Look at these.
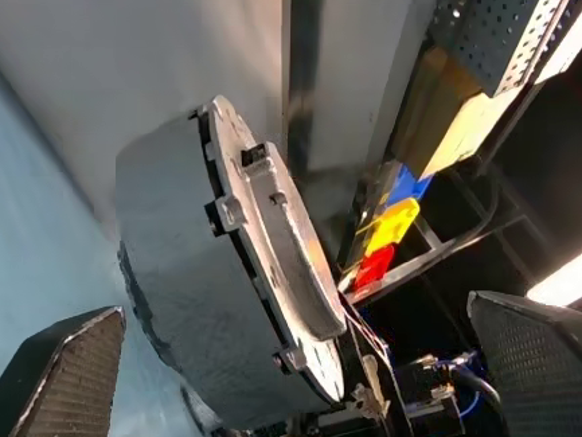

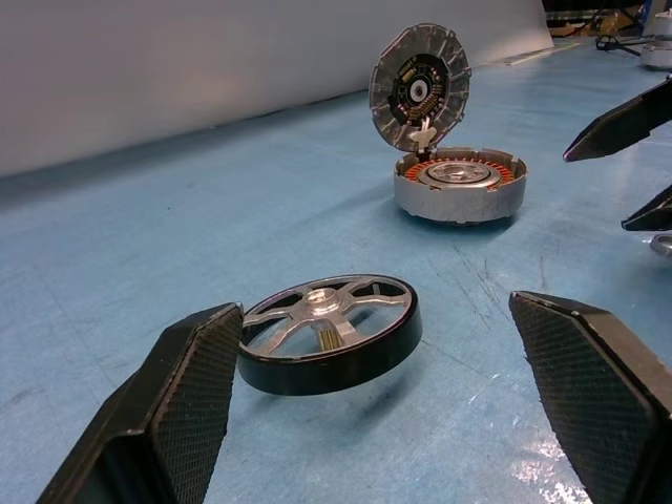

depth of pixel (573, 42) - 112.0 cm
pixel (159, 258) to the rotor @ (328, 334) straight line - 17.0 cm
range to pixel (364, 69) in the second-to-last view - 84.2 cm
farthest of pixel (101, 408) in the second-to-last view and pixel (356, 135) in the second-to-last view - Pixel (356, 135) in the second-to-last view
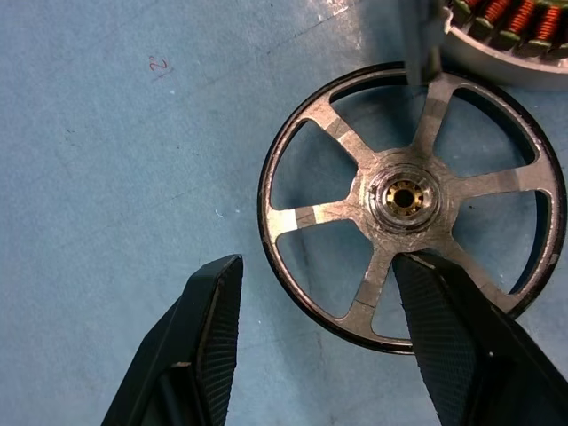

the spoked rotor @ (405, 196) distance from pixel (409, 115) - 3.5 cm
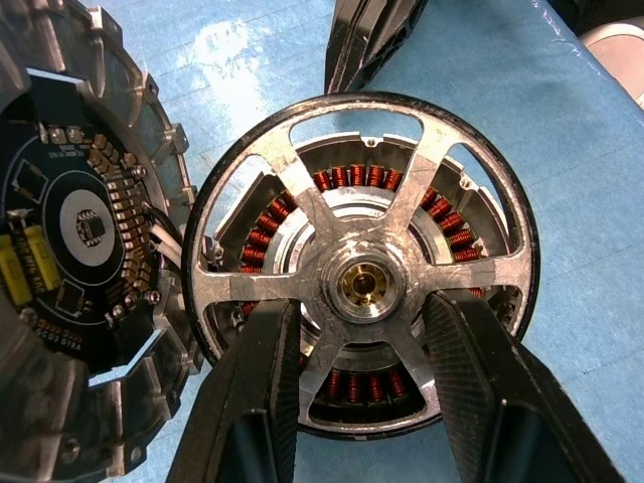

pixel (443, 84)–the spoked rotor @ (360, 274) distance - 11.5 cm
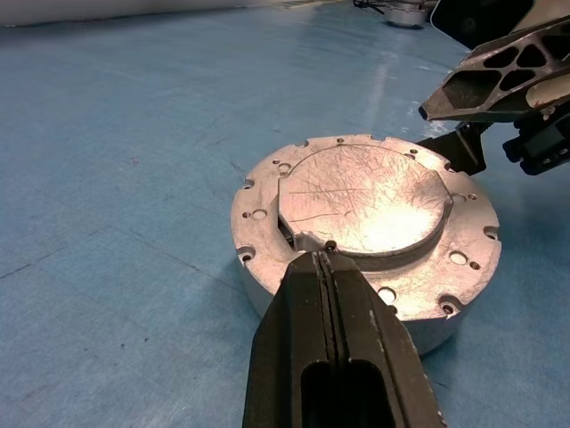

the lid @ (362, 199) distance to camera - 12.1 cm
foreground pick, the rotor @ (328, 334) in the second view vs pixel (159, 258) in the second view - The rotor @ (328, 334) in the second view
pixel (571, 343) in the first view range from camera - 7.7 cm
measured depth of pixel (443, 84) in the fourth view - 16.3 cm
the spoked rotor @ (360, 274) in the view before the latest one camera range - 8.6 cm
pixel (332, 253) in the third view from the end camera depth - 13.8 cm
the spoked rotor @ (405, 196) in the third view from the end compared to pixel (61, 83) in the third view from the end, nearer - The spoked rotor @ (405, 196) in the third view from the end
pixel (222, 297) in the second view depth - 23.8 cm
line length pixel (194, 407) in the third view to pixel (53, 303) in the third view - 16.1 cm
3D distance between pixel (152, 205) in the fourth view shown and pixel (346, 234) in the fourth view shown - 5.5 cm
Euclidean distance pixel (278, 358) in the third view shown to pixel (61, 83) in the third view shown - 16.2 cm
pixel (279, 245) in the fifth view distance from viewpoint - 11.5 cm
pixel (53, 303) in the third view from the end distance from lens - 18.4 cm
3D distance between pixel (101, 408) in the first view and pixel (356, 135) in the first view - 85.4 cm
